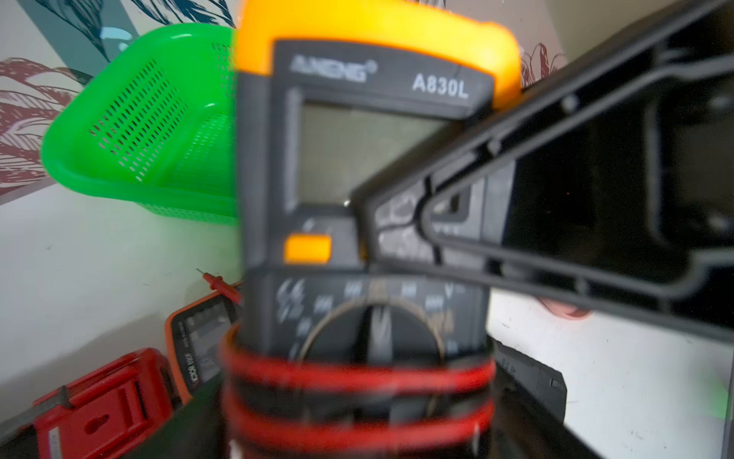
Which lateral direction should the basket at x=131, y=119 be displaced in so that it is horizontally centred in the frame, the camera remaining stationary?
right
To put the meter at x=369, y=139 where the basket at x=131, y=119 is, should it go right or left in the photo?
left
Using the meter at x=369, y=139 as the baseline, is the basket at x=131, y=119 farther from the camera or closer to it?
farther
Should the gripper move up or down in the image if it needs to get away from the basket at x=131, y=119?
down
